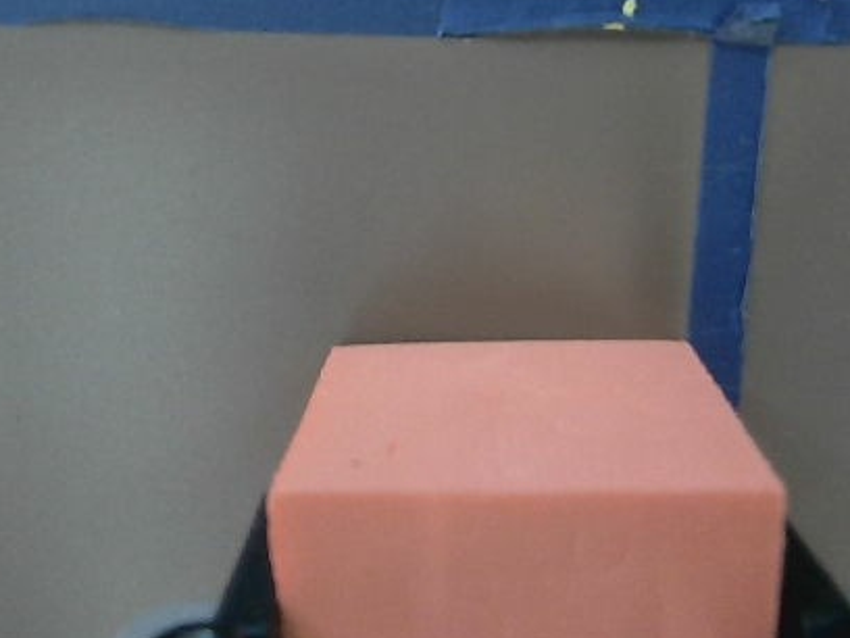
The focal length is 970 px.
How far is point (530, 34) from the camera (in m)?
0.165
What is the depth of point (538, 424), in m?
0.132
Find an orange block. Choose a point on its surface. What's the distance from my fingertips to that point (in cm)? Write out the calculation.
Where the fingertips would meet: pixel (509, 533), depth ≈ 16.0 cm
Orange block: pixel (513, 509), depth ≈ 11.3 cm
Ahead = object depth - fingertip depth = 11.3 - 16.0 = -4.7 cm
Right of the fingertips ≈ -0.3 cm
Down from the fingertips ≈ -2.0 cm
Distance = √(ahead² + right² + down²) = √((-4.7)² + (-0.3)² + (-2.0)²) = 5.1 cm
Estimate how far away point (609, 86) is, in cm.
16.5
